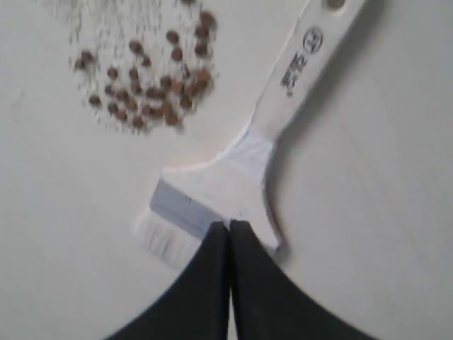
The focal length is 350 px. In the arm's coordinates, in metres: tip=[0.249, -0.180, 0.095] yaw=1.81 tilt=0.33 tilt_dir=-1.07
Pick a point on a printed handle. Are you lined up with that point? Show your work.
Printed handle: pixel (321, 27)
Where the gripper would land: (281, 139)
Gap right in the image ≈ 0.015 m
Gap up in the image ≈ 0.063 m
Image right, in the arm's axes = (cos(yaw), sin(yaw)) = (cos(1.81), sin(1.81)) = (-0.237, 0.972)
Image up, in the arm's axes = (-sin(yaw), cos(yaw)) = (-0.972, -0.237)
Move = gap right × image right + gap up × image up = 0.015 × (-0.237, 0.972) + 0.063 × (-0.972, -0.237) = (-0.065, 0.000) m
Goal = tip + move = (0.249, -0.180) + (-0.065, 0.000) = (0.184, -0.180) m
Length of the move = √((-0.065)² + 0.000²) = 0.065 m
Lined up (within 0.02 m)? 0.065 ≥ 0.02, so no
